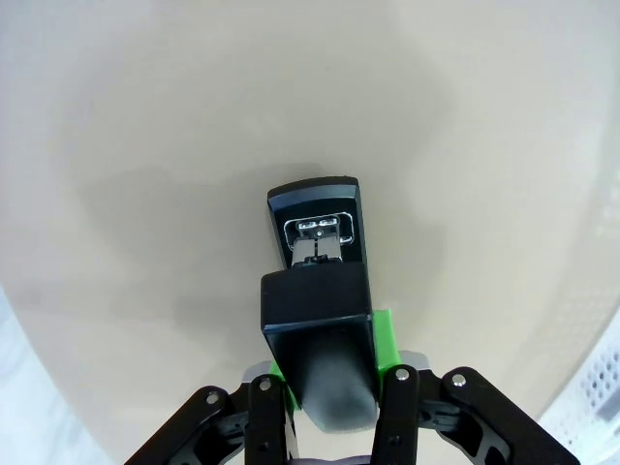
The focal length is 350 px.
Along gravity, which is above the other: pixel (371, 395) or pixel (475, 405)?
Pixel (475, 405).

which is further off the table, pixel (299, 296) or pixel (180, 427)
Pixel (180, 427).

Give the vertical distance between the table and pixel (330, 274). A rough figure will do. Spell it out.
Five centimetres.

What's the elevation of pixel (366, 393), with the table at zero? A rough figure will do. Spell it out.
Six centimetres.

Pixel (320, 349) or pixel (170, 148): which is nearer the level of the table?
Pixel (170, 148).

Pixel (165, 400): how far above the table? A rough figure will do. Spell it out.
Zero centimetres.

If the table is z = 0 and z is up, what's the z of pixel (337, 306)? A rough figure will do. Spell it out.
Six centimetres.

